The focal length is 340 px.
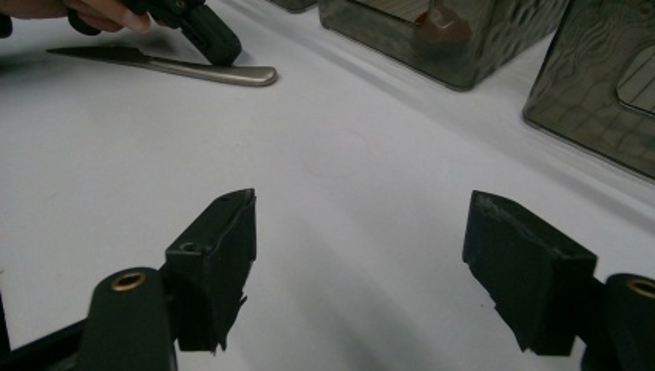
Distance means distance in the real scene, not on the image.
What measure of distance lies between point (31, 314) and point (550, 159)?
0.841 ft

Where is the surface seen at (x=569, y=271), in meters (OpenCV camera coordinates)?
(0.047, 0.017, 0.064)

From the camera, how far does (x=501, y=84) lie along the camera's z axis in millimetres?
215

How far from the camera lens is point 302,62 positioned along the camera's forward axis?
255 millimetres

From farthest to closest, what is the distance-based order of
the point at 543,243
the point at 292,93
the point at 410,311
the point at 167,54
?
the point at 167,54 > the point at 292,93 > the point at 410,311 > the point at 543,243

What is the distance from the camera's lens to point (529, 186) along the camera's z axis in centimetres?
16.3

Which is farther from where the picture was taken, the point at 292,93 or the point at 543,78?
the point at 292,93

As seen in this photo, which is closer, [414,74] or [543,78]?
[543,78]

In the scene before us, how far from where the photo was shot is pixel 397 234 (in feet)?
0.506

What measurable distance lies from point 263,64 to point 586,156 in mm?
217

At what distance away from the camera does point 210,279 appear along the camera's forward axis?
0.218ft

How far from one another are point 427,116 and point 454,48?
4.3 centimetres

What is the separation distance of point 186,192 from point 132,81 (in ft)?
0.458

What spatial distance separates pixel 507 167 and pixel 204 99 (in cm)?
19.8

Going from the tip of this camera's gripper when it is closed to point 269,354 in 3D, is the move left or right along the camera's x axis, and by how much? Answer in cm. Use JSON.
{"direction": "left", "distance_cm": 3.1}

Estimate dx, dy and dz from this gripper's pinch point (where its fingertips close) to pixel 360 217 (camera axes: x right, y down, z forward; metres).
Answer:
(0.007, 0.009, 0.050)

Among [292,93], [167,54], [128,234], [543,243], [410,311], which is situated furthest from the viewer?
[167,54]

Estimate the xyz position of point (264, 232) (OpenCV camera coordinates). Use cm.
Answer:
(-3.0, 2.3, 16.2)

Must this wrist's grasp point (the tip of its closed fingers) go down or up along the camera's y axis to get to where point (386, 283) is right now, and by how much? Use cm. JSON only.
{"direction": "down", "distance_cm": 3.4}

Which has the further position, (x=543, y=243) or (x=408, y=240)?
(x=408, y=240)

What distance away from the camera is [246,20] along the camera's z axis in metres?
0.309

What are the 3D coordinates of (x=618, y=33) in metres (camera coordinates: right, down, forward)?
(0.122, -0.064, 0.139)

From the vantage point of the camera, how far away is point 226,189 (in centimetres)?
18.2

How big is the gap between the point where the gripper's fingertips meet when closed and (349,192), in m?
0.060

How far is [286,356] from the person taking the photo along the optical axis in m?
0.126

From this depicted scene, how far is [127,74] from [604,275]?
1.075ft

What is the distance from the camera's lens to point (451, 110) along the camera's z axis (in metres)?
0.204
